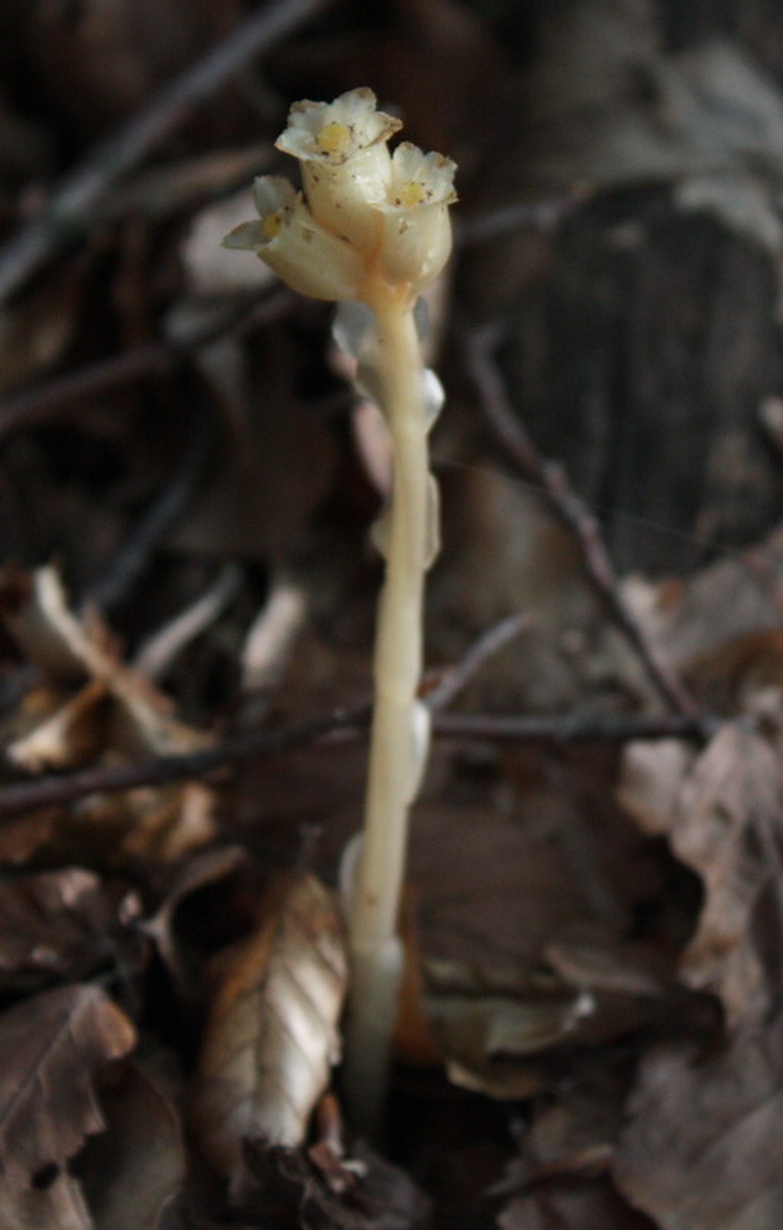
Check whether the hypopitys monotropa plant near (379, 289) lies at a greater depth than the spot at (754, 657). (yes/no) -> no
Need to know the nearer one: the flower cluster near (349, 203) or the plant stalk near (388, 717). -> The flower cluster is closer.
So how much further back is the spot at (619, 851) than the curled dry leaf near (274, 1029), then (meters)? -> Around 0.060 m, I think.
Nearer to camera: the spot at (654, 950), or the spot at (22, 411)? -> The spot at (654, 950) is the nearer one.
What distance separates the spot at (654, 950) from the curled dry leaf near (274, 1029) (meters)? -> That's roughly 0.069 m.
